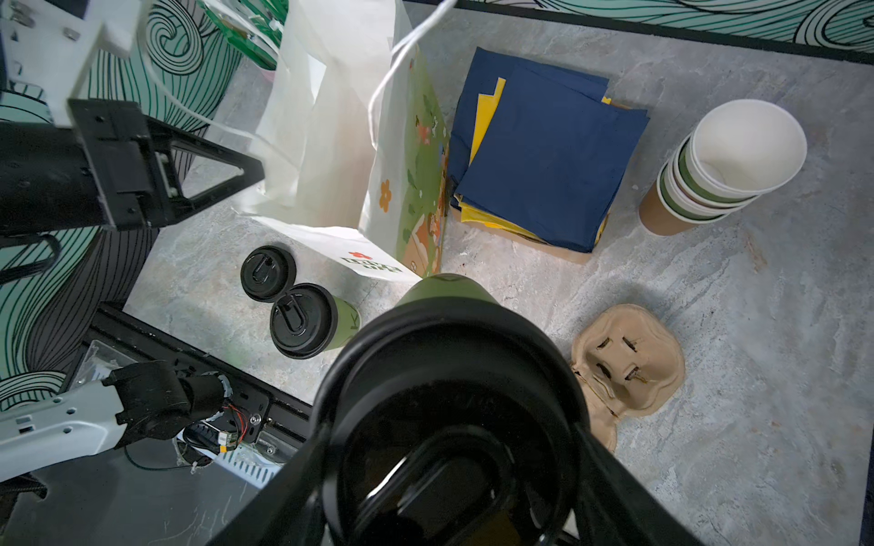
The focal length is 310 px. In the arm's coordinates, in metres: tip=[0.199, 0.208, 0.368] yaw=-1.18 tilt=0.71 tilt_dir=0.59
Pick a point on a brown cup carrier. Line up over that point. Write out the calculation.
Brown cup carrier: pixel (626, 355)
Going straight down, the gripper lands at: (446, 444)
Error right in the image ≈ 0.175 m
Error up in the image ≈ 0.015 m
Image right, in the arm's axes = (cos(yaw), sin(yaw)) = (cos(-1.18), sin(-1.18)) = (0.381, -0.925)
Image up, in the arm's axes = (-sin(yaw), cos(yaw)) = (0.925, 0.381)
Move = error right * image right + error up * image up = 0.175 * (0.381, -0.925) + 0.015 * (0.925, 0.381) = (0.081, -0.156) m
Target = tip + move = (0.199, 0.208) + (0.081, -0.156) = (0.280, 0.052) m
Length of the move = sqrt(0.081^2 + (-0.156)^2) = 0.176 m
Lined up before the move (within 0.02 m)? 0.176 >= 0.02, so no
